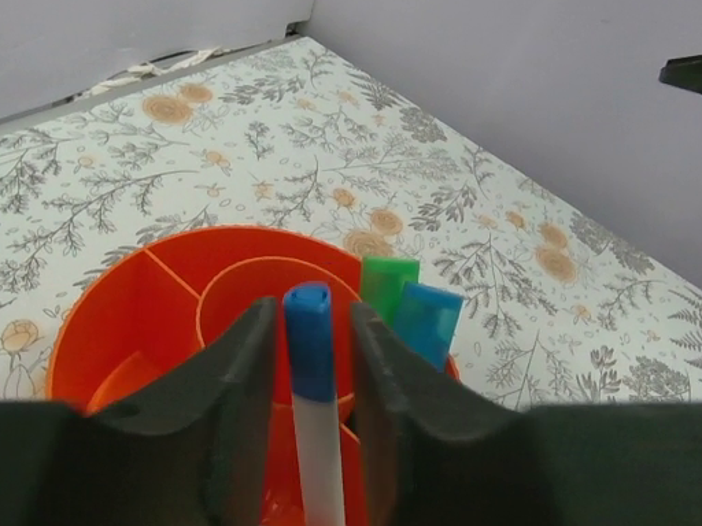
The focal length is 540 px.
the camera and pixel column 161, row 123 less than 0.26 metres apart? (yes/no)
No.

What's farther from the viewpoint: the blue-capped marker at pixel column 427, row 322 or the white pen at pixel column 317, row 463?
Probably the blue-capped marker.

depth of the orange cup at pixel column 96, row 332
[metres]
About 0.198 metres.

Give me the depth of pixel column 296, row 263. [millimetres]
195 millimetres, roughly.

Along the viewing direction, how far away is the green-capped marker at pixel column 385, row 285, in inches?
Looks like 8.6 inches.

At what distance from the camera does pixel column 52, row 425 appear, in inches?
Looks like 1.3 inches.

